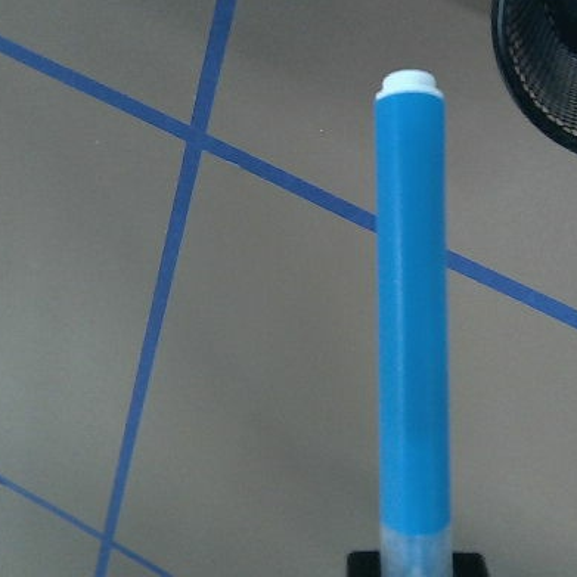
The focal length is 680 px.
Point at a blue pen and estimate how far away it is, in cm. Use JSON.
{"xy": [409, 104], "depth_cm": 13.4}
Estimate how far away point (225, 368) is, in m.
0.445
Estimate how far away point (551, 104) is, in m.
0.222
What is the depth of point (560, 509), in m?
0.404
